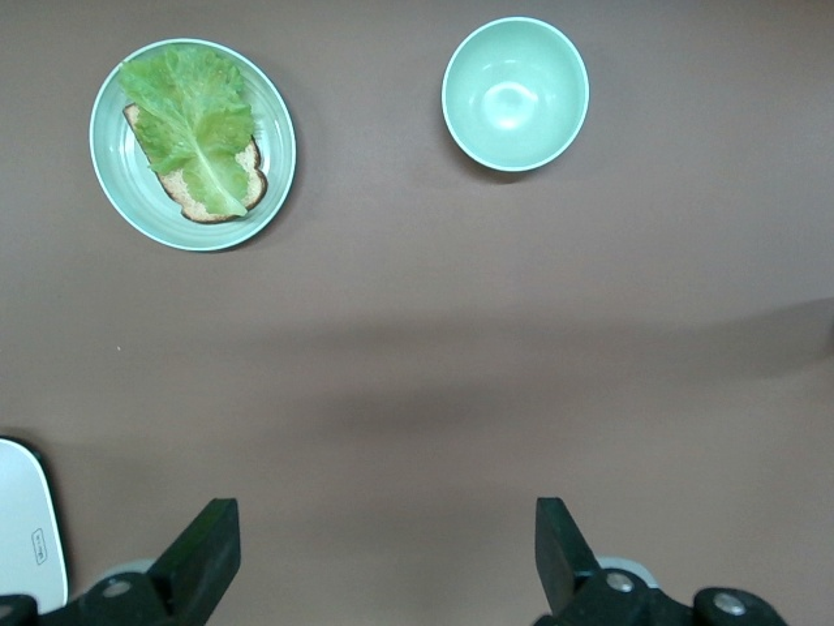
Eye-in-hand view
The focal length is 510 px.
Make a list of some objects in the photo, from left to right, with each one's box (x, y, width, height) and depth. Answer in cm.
white plastic device: [0, 437, 69, 177]; 53.8 cm
light green plate: [90, 39, 206, 211]; 50.0 cm
green lettuce leaf: [119, 44, 135, 171]; 47.2 cm
bread slice: [124, 104, 143, 120]; 49.8 cm
light green bowl: [442, 17, 147, 154]; 50.1 cm

